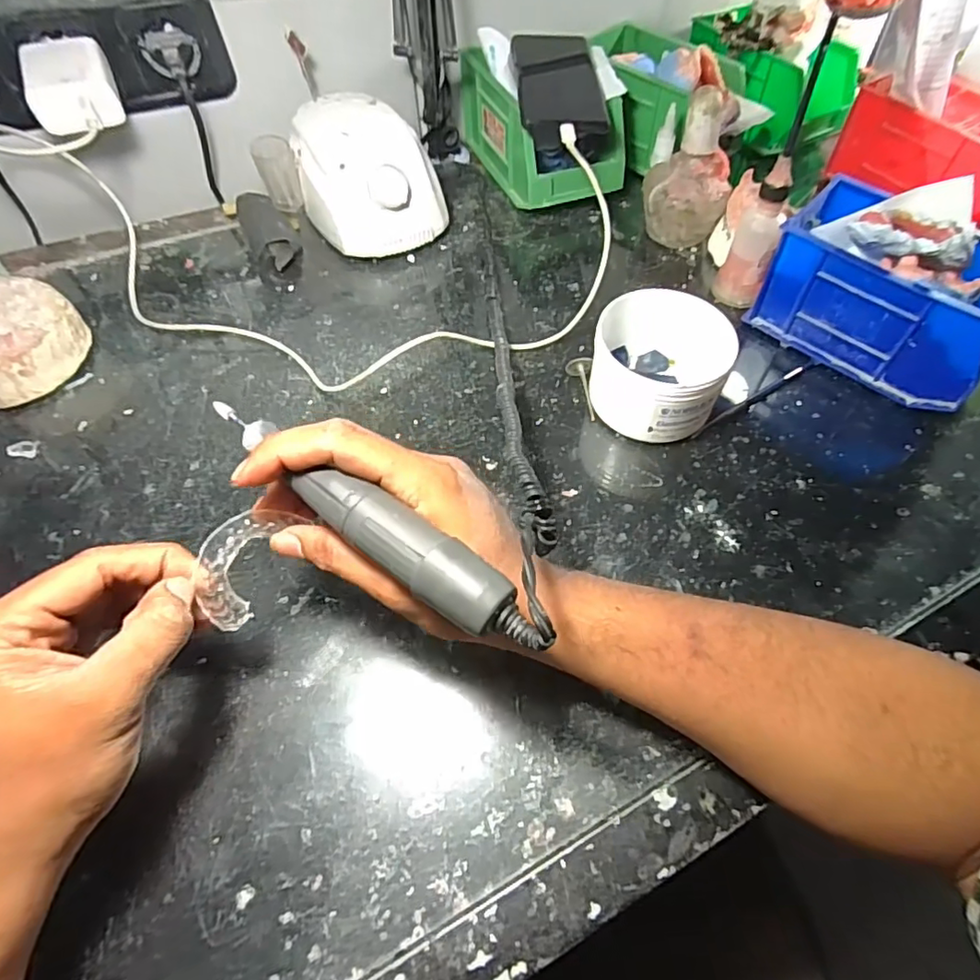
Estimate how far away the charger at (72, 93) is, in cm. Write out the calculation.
Opposite edges: (60, 38), (81, 133)
True size ≈ 7.0 cm
Apparent size = √((81 − 60)² + (133 − 38)²) = 97 px
Focal length ≈ 570 px
Distance = focal length × true size / apparent size = 570 × 7.0 / 97 = 41.1 cm
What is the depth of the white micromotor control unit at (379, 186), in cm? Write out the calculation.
Opposite edges: (362, 93), (362, 259)
True size ≈ 14.4 cm
Apparent size = 259 − 93 = 166 px
Distance = focal length × true size / apparent size = 570 × 14.4 / 166 = 49.4 cm
